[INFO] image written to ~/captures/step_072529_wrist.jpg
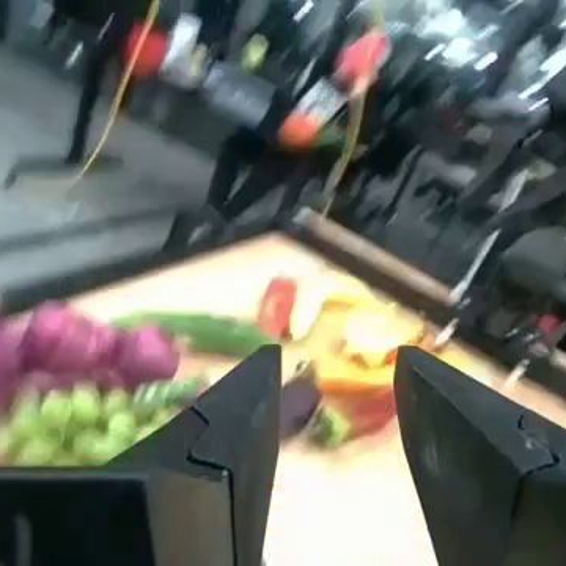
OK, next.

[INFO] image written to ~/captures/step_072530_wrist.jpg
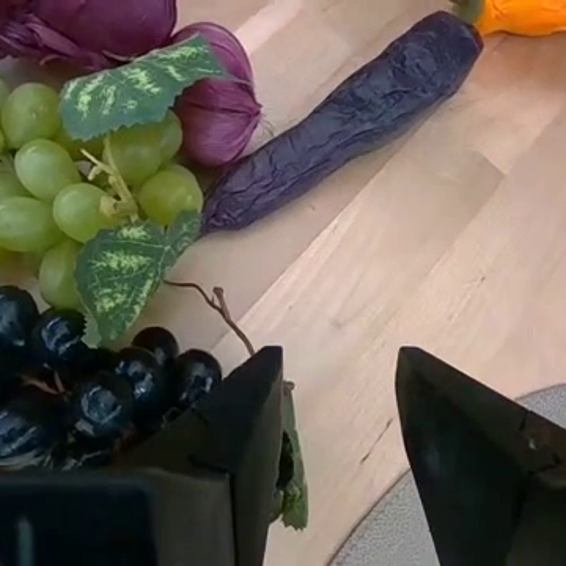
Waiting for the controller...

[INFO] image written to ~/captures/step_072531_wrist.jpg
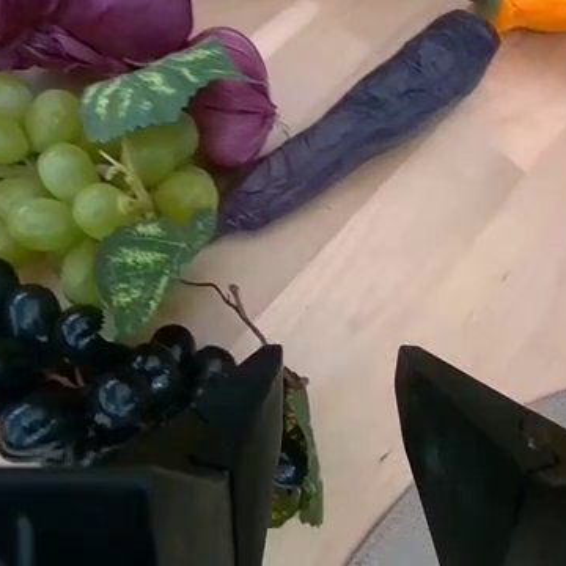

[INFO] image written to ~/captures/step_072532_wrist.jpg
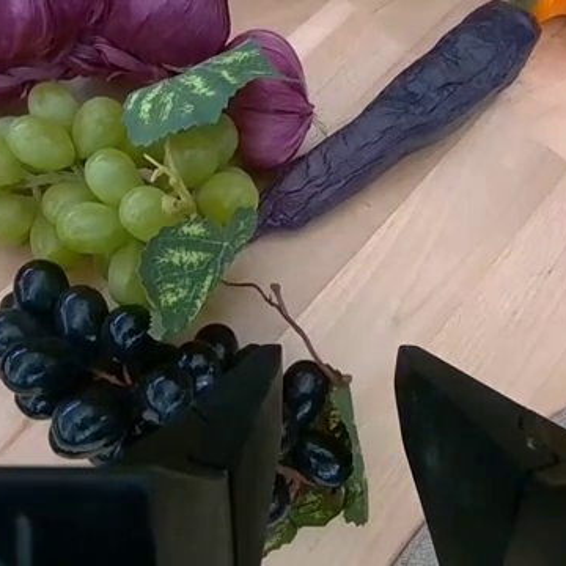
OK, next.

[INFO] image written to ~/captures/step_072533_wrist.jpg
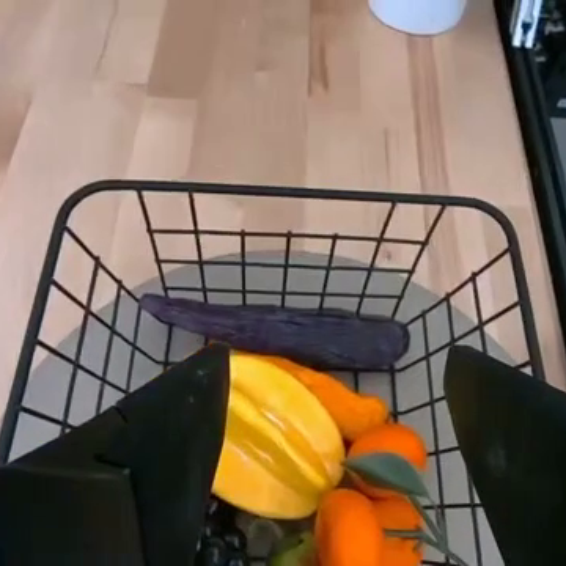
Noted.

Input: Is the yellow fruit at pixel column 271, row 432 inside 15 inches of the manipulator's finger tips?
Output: Yes.
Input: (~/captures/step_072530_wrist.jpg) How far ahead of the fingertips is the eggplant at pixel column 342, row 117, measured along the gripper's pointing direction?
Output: 5.8 inches.
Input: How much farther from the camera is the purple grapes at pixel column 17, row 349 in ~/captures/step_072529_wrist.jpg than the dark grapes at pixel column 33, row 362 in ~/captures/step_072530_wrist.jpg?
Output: 7.0 inches.
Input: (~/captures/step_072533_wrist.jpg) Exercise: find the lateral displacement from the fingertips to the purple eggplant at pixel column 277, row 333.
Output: 0.7 inches to the left.
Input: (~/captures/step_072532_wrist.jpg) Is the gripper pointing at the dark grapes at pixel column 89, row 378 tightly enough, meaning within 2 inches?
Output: No.
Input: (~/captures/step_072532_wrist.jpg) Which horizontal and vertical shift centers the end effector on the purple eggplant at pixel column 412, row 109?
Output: 1.8 inches to the right and 2.1 inches up.
